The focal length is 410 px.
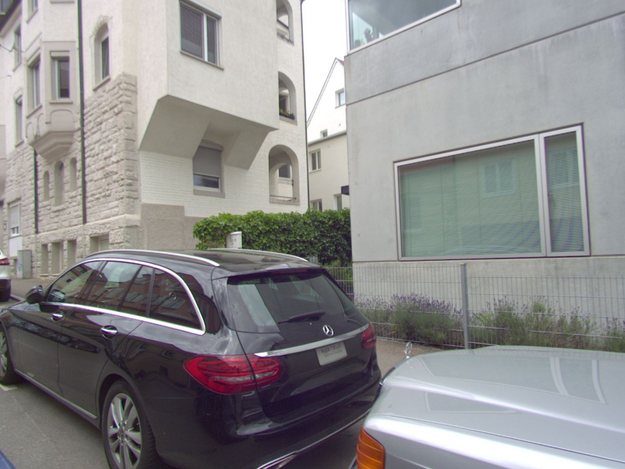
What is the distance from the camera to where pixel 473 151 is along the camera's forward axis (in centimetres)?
631

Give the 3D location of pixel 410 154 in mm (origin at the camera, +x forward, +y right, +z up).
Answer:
(6913, 1638, 1298)

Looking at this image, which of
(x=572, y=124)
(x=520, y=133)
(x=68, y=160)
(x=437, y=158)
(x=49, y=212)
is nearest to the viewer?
(x=572, y=124)

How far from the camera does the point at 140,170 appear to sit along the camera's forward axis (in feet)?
37.0

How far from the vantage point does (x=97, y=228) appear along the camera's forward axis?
11.9 meters

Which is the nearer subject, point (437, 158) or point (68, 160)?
point (437, 158)

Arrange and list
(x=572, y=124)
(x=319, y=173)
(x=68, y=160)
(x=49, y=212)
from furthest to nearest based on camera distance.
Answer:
(x=319, y=173) → (x=49, y=212) → (x=68, y=160) → (x=572, y=124)

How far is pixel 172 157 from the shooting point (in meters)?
12.1

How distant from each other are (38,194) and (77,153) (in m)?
4.05

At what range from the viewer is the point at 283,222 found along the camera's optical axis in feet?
31.7

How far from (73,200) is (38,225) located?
141 inches

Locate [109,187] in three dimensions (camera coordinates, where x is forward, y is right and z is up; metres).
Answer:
(11.49, -5.80, 1.31)

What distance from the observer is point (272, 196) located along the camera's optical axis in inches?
613

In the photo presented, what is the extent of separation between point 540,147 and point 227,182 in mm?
9966

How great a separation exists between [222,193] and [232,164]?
1.05m

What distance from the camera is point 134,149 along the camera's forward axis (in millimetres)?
11177

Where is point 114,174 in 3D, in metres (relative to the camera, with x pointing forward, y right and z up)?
(11.37, -5.60, 1.64)

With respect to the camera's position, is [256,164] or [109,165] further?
[256,164]

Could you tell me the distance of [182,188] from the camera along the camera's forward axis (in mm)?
12281

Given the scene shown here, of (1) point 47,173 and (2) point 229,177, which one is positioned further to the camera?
(1) point 47,173

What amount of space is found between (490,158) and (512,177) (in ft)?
43.2

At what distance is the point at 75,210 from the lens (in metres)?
13.2

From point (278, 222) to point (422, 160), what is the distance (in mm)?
3940
